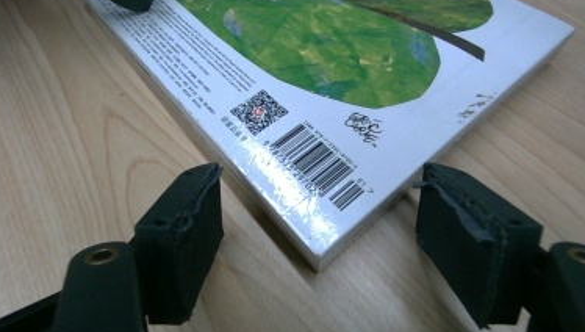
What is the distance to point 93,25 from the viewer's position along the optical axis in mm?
165

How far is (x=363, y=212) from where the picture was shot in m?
0.085

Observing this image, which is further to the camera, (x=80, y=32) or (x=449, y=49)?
(x=80, y=32)

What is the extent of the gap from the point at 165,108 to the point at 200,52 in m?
0.027

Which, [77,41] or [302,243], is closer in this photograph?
[302,243]

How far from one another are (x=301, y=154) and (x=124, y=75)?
10.0 centimetres

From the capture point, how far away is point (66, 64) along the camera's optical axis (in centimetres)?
15.2

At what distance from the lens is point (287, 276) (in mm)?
102

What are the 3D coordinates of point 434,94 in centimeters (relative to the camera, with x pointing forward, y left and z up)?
(9.9, -4.1, 2.1)

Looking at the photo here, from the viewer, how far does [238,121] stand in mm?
100

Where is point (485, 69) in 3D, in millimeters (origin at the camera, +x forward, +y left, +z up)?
(103, -59, 30)

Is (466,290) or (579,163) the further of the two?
(579,163)

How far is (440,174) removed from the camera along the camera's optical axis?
8.1 centimetres

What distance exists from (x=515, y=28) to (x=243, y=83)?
0.312 ft

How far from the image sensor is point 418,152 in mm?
90

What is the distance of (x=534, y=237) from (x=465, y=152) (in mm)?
64

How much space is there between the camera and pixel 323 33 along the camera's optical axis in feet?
0.392

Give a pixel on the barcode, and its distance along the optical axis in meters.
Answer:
[316, 165], 0.091 meters
